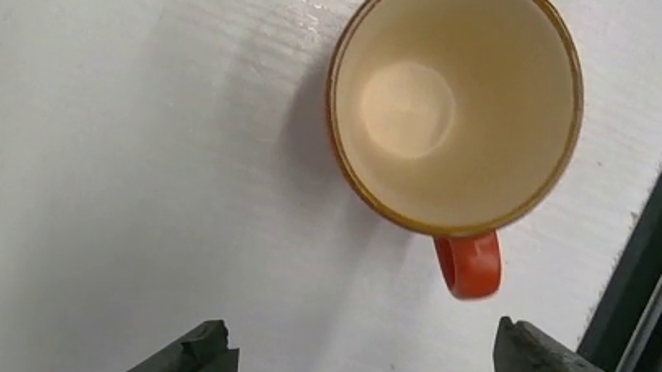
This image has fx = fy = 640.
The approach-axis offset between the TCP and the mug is 88 millimetres.
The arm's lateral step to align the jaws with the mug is 27 millimetres to the right.
